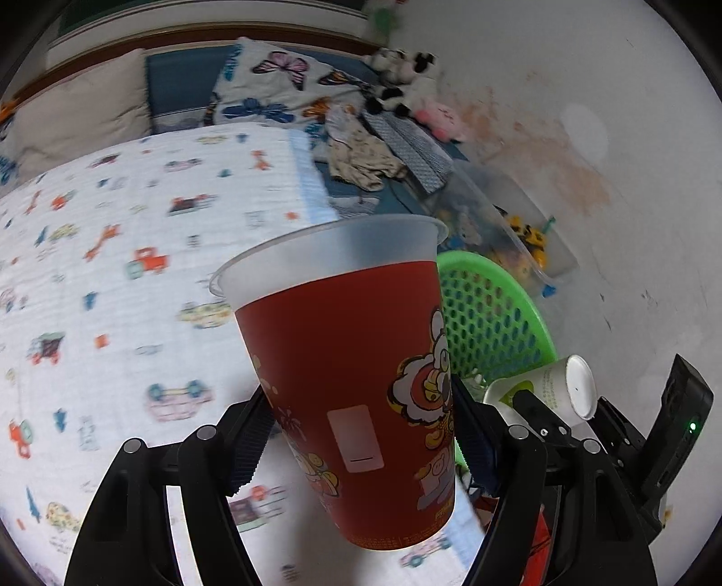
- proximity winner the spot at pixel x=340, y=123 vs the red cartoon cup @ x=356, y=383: the red cartoon cup @ x=356, y=383
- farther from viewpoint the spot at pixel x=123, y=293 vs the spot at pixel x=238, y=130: the spot at pixel x=238, y=130
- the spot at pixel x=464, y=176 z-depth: 65.3cm
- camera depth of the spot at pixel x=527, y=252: 54.9cm
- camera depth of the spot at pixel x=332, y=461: 7.9cm
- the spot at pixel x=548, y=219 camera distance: 70.8cm
